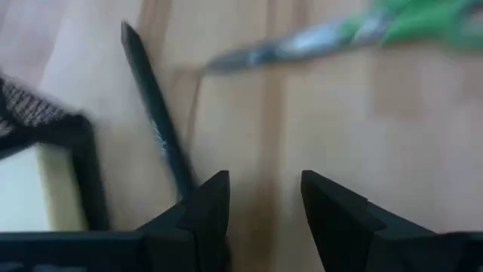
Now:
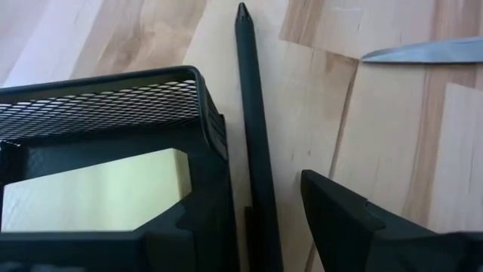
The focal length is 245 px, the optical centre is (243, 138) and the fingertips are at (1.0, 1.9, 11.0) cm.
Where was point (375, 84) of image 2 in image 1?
[220, 90]
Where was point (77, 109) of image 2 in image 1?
out of view
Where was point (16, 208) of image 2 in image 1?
out of view
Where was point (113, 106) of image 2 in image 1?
out of view
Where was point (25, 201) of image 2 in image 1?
out of view
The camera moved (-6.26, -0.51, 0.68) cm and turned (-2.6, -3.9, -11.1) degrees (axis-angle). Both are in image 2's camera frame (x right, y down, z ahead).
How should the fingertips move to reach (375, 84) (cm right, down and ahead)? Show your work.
Match in image 1: (220, 90)
Lens distortion: small
Corrected for the turn = (220, 90) rotated by (2.6, 3.9, 11.1) degrees = (247, 77)
Disparity in x = 247 - 375 = -128 px
Pixels from centre = 247 - 243 = 4 px
Depth = (focal length · move right - pixels from centre · move ahead) / disparity = (245 · (-6.26) - 4 · 0.68) / (-128) = (-1533.7 - 2.72) / (-128) = -1536.42 / (-128) = 12.0 cm
Right of the camera = (x - centre x) · depth / focal length = (375 - 243) · 12.0 / 245 = 6.5 cm
Down from the camera = (y - centre y) · depth / focal length = (84 - 138) · 12.0 / 245 = -2.6 cm
Offset = (right, down, depth) - fingertips = (6.5, -2.6, 12.0) - (1.0, 1.9, 11.0) = (5.5, -4.5, 1.0) cm
Is that point where the fingertips would close? no
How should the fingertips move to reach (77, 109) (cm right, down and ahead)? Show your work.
Match in image 1: out of view, so can't triangulate
Depth ≈ 9.0 cm
Right of the camera = (x - centre x) · depth / focal length = (77 - 243) · 9.0 / 245 = -6.1 cm
Down from the camera = (y - centre y) · depth / focal length = (109 - 138) · 9.0 / 245 = -1.1 cm
Offset = (right, down, depth) - fingertips = (-6.1, -1.1, 9.0) - (1.0, 1.9, 11.0) = (-7.1, -3.0, -2.0) cm
Is that point where the fingertips would close? no
